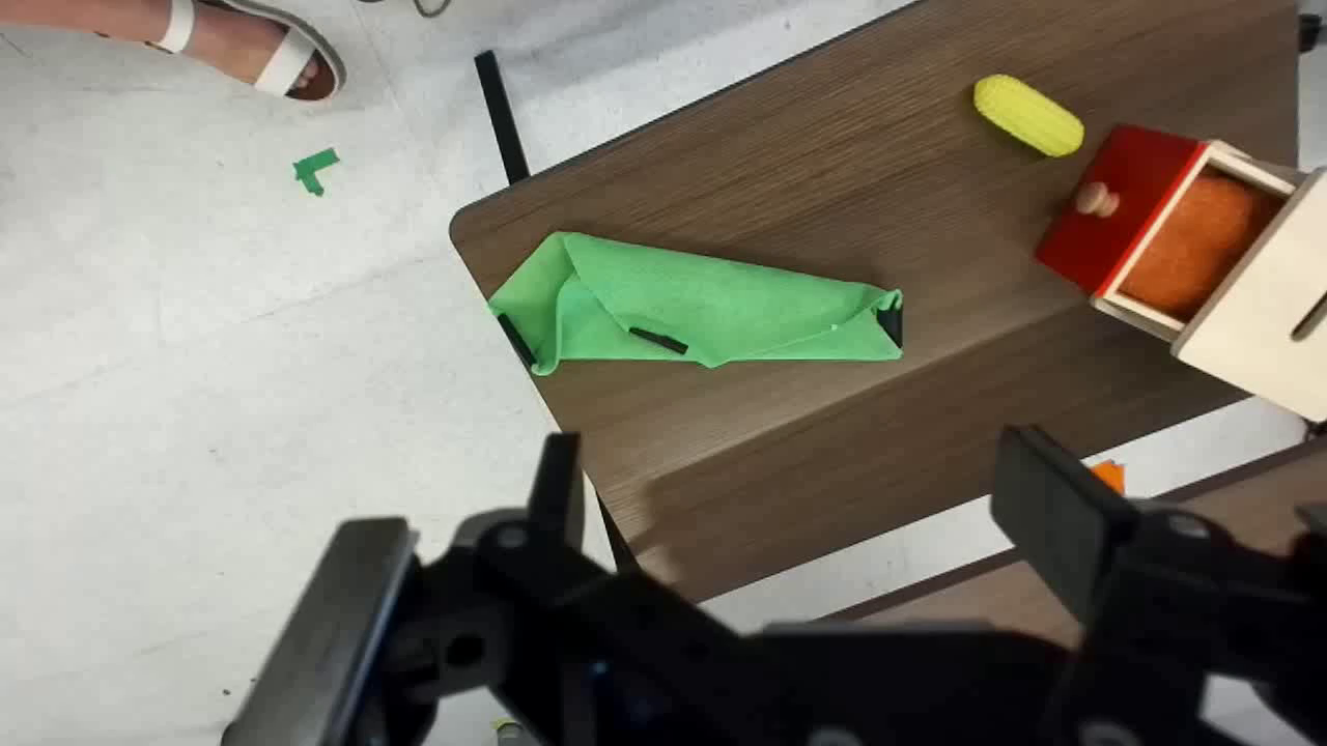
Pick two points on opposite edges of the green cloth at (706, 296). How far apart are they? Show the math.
True size ≈ 30.2 cm
Edges: (489, 306), (880, 289)
Size in the image = sqrt((880 - 489)^2 + (306 - 289)^2) = 391 px
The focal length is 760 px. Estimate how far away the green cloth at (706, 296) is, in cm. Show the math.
Distance = focal length * true size / size in the image = 760 * 30.2 / 391 = 58.7 cm
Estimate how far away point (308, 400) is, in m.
1.446
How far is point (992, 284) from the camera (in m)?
0.612
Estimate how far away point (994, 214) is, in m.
0.585
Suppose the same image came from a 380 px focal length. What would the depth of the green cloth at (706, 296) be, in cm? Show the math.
Distance = focal length * true size / size in the image = 380 * 30.2 / 391 = 29.4 cm
